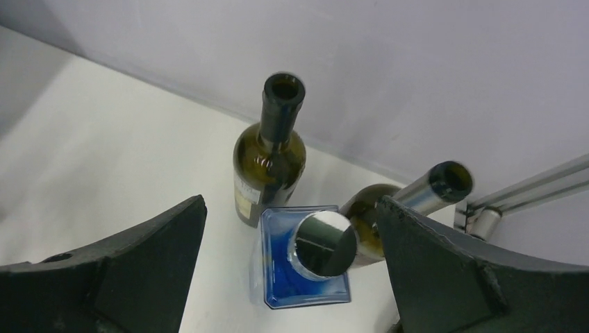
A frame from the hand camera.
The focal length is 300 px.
(1) Seen from the camera, does the blue bottle located at (303, 254) appear closer or farther than the green bottle located at (269, 152)?
Solution: Closer.
(2) To line up with the green bottle located at (269, 152), should the gripper slide right or left?
Solution: Left.
(3) To get the green bottle located at (269, 152) to the blue bottle located at (303, 254), which way does it have to go in the frame: down or up?
Solution: Down.
